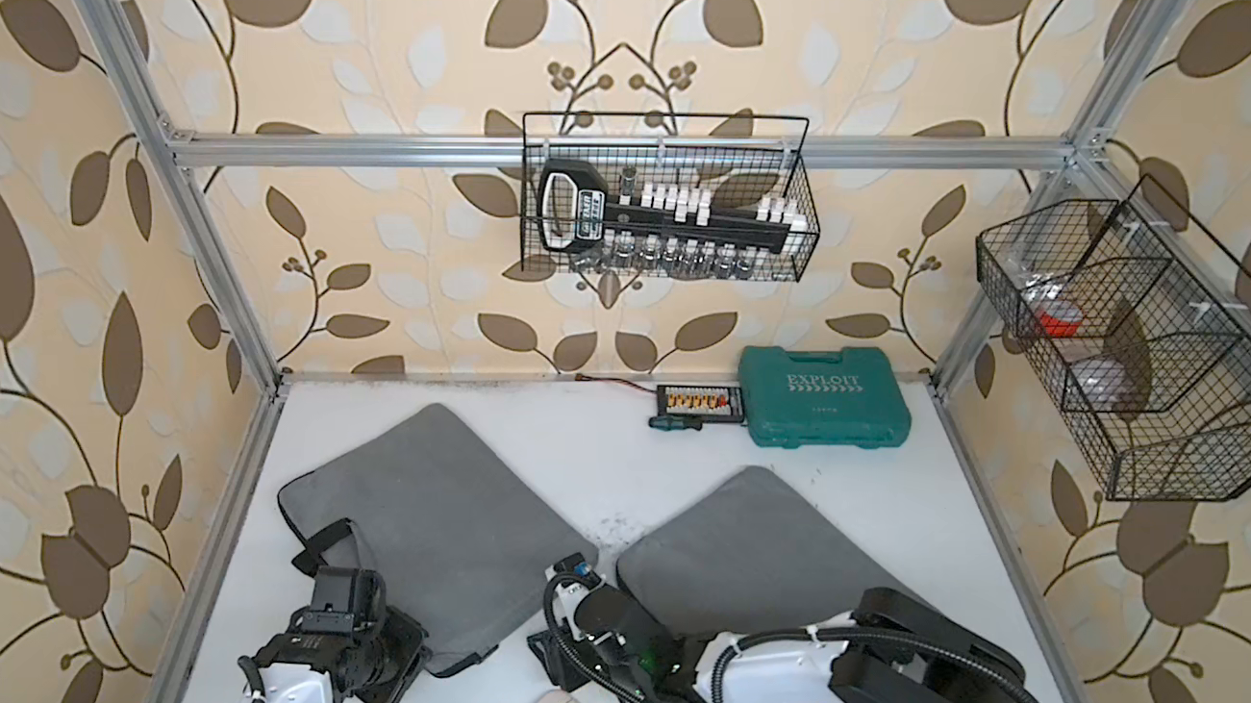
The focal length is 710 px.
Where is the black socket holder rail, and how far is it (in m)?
(575, 213), 0.868 m
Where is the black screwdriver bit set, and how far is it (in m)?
(679, 407), 1.174 m
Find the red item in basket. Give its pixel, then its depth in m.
(1058, 317), 0.821 m
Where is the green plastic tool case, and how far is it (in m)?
(853, 398), 1.143 m
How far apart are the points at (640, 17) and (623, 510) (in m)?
0.639
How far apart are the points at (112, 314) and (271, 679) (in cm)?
54.4
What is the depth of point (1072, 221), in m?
0.950
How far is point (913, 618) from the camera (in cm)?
51.9
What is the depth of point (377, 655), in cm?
73.8
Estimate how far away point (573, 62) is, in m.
0.869
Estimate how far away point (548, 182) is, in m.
0.834
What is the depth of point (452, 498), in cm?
104.0
